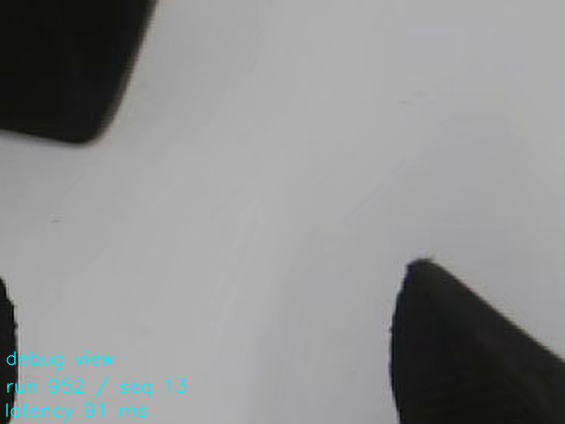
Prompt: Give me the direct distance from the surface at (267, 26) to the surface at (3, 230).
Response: It comes to 19.6 cm.

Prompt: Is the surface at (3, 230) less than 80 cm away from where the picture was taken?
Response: yes

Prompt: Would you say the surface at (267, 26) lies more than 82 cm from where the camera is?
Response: no

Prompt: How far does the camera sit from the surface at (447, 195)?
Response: Roughly 38.8 cm from the viewpoint.

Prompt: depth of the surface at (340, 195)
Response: I'd estimate 39.2 cm.

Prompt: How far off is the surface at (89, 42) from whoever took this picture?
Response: It's 38.9 cm away.

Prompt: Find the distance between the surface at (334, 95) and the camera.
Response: About 42.5 cm.

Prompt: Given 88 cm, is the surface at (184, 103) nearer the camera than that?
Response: yes

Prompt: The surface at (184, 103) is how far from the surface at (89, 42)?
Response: Around 6.7 cm, point to point.

